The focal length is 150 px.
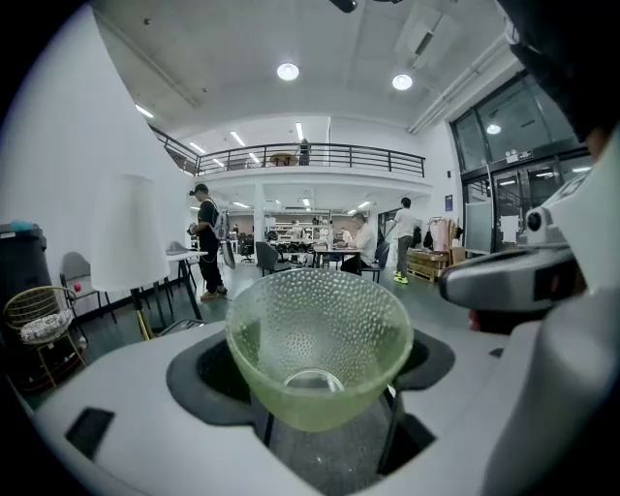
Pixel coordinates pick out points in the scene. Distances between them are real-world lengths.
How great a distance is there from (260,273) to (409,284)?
327.9 cm

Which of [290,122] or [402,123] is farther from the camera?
[290,122]

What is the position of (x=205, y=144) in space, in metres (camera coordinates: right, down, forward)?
(-5.166, -4.984, 5.259)

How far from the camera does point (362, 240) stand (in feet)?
6.766

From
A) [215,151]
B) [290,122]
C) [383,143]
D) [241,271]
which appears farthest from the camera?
[215,151]

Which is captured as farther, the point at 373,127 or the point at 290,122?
the point at 290,122

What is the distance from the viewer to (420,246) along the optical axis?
4120mm

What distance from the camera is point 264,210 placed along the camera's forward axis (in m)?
4.034

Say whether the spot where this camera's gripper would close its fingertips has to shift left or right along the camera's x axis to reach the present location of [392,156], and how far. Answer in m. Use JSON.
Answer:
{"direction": "right", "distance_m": 2.523}

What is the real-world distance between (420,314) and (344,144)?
4529 mm

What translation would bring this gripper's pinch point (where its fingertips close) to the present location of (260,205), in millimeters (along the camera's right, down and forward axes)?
(-1470, -1218, 3728)

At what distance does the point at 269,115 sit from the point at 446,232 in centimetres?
624.8

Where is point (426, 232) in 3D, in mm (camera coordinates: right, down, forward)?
(3580, -501, 3931)

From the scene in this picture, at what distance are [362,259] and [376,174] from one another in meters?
2.860

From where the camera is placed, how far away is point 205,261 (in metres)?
1.813

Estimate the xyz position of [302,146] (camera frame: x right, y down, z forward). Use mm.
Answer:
(-316, -3113, 3975)

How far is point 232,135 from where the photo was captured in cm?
506.6

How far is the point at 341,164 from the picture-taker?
404.6 cm

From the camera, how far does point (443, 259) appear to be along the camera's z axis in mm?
2405

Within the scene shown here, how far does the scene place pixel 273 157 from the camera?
13.179ft

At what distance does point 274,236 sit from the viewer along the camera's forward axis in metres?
4.138

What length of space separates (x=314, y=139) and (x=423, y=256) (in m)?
6.511

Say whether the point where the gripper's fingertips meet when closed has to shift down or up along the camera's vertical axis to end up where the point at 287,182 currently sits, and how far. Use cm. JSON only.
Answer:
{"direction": "up", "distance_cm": 183.9}

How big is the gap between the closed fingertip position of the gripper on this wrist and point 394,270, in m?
4.201

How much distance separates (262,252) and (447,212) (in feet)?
15.518

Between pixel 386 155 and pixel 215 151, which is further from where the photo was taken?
pixel 215 151

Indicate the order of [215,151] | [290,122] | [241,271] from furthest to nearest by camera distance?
[215,151], [290,122], [241,271]
